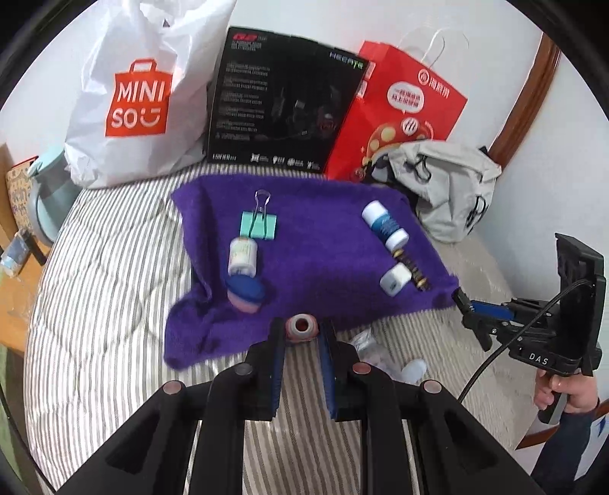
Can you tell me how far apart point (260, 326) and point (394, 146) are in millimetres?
369

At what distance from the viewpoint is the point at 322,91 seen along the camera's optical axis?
0.924ft

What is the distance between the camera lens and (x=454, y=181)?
0.32 m

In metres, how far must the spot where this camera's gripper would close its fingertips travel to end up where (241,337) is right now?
0.08

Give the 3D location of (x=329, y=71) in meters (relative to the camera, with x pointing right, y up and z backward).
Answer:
(0.041, 0.280, -0.253)

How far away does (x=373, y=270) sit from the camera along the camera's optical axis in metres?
0.30

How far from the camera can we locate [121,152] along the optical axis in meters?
0.22

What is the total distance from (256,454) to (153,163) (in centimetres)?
36.6

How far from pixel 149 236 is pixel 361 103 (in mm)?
359

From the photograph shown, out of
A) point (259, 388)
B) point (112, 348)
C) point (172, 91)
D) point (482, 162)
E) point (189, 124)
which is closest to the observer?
point (259, 388)

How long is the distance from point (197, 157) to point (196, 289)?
0.25 m

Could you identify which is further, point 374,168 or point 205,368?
point 374,168

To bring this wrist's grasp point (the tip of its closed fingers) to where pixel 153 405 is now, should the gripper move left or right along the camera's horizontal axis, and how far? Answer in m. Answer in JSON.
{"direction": "left", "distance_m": 0.049}

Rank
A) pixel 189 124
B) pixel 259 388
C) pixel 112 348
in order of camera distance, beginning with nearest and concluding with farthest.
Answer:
pixel 259 388, pixel 112 348, pixel 189 124

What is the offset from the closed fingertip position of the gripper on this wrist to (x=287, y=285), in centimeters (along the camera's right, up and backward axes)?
(-1.4, 1.1, -12.1)

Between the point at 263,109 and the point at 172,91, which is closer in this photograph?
the point at 172,91

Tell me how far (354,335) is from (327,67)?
361 mm

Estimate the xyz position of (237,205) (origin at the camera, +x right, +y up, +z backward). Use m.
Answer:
(-0.083, 0.076, -0.292)

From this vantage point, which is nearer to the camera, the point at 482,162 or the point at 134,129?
the point at 134,129

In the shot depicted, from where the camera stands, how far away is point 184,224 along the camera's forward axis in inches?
9.04

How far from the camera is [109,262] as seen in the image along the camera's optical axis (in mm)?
204

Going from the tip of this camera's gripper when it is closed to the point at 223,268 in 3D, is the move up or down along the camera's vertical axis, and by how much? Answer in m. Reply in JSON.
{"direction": "up", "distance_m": 0.030}

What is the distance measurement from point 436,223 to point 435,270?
127 millimetres

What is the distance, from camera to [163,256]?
0.23 m

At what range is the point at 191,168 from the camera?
331 mm

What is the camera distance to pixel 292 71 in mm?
247

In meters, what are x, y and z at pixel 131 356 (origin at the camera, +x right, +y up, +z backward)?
(-0.158, -0.086, -0.162)
